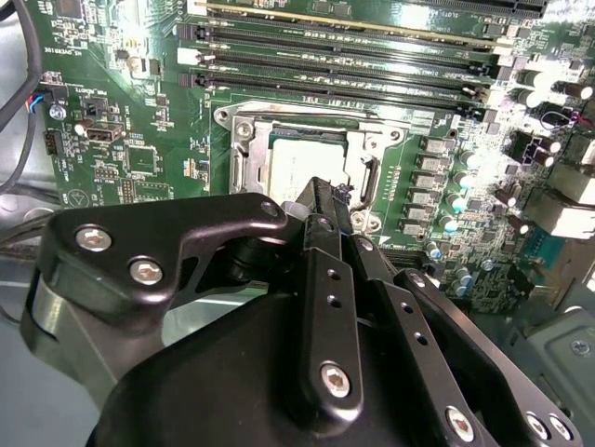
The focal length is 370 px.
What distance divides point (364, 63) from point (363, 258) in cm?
11.3

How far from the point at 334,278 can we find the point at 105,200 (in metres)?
0.178

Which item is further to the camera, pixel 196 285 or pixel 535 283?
pixel 535 283

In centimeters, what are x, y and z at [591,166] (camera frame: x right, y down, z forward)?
(15.8, -3.0, 19.4)

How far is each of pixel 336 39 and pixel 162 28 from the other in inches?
3.33

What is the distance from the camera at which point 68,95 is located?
0.625ft

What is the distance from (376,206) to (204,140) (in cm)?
10.7

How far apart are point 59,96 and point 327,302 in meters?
0.189

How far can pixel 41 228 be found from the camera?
23.7 cm

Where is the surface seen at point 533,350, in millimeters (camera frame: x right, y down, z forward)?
(133, 72, 204)

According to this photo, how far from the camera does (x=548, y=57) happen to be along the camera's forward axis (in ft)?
0.605

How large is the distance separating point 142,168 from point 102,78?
5.0 centimetres

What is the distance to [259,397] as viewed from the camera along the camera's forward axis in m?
0.064

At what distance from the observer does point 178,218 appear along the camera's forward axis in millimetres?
90

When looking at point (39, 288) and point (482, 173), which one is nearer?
point (39, 288)

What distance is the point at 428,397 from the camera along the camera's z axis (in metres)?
0.069

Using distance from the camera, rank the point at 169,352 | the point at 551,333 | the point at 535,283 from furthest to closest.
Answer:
1. the point at 535,283
2. the point at 551,333
3. the point at 169,352

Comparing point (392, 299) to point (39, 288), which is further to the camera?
point (392, 299)

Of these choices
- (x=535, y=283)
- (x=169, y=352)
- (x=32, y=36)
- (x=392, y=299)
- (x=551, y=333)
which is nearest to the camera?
(x=169, y=352)

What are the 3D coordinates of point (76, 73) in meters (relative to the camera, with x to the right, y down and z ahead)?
(-0.112, -0.076, 0.186)

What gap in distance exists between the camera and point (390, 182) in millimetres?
215

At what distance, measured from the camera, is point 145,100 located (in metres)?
0.192

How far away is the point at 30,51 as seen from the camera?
173 millimetres
